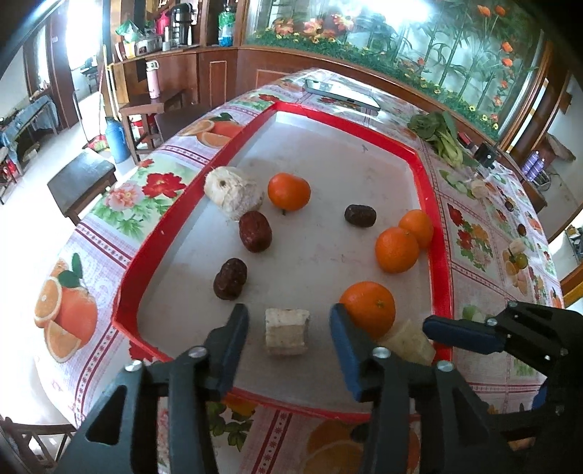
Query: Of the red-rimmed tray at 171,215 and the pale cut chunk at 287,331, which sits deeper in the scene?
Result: the red-rimmed tray
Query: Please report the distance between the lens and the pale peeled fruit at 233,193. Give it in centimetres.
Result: 14.5 cm
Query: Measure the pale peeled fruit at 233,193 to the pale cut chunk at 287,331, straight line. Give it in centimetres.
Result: 9.5 cm
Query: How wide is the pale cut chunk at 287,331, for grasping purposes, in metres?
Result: 0.021 m
